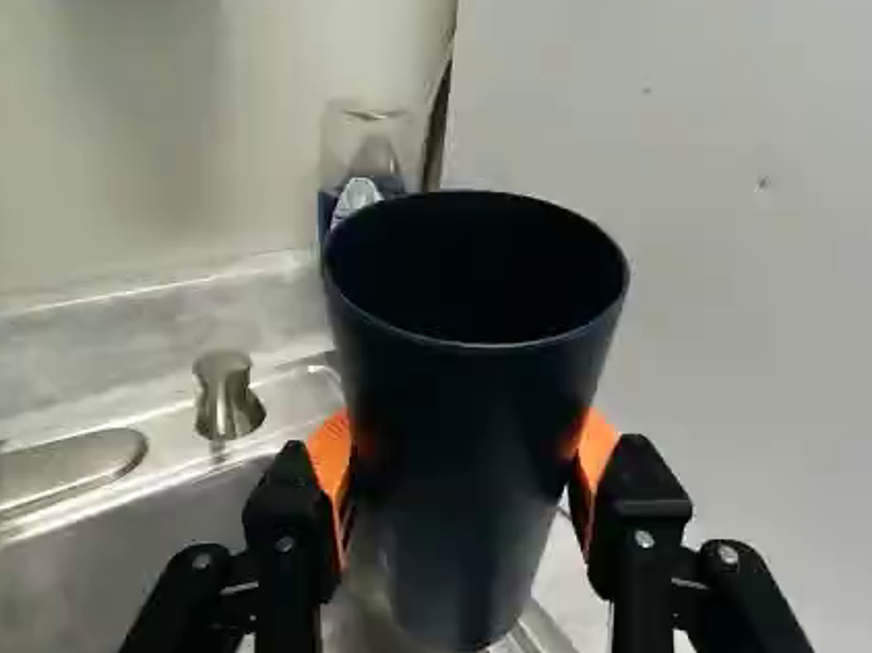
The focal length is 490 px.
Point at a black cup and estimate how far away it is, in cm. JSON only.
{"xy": [474, 298], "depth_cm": 17.8}
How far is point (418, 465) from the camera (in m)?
0.129
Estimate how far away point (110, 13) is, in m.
0.326
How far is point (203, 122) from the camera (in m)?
0.391
